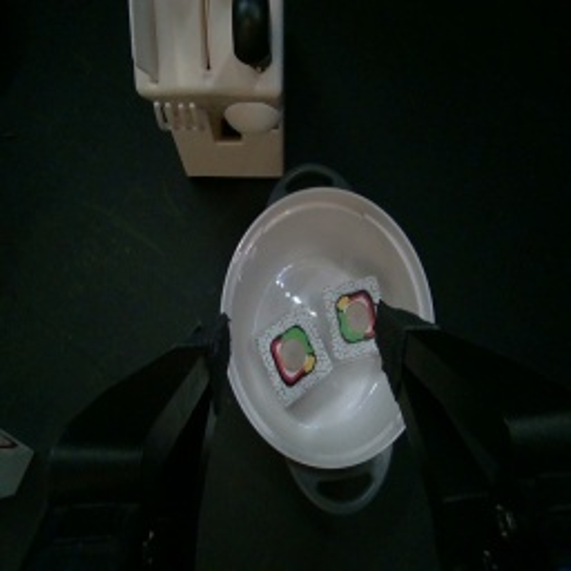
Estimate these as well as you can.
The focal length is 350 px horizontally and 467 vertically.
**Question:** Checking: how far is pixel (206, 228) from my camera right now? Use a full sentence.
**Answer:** The z-distance from the camera to pixel (206, 228) is 28.0 cm.

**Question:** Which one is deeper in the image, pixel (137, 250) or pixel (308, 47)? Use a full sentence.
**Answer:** Between pixel (308, 47) and pixel (137, 250), the one lying at greater depth is pixel (308, 47).

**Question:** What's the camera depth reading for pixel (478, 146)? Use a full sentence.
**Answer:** The estimated depth of pixel (478, 146) from the camera is 29.4 cm.

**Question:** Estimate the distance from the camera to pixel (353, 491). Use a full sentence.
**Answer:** From the viewpoint of this photo, pixel (353, 491) is 23.1 cm away.

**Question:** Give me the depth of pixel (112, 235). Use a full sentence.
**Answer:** The distance from the camera to pixel (112, 235) is 28.1 cm.

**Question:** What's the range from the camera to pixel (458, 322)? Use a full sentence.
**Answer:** Along the camera's viewing axis, pixel (458, 322) is 26.0 cm out.

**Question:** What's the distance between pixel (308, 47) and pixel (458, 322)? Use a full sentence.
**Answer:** Measured point to point, pixel (308, 47) and pixel (458, 322) are 22.3 cm apart.

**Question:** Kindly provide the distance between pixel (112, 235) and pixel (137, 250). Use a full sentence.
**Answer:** Pixel (112, 235) and pixel (137, 250) are 2.4 cm apart.

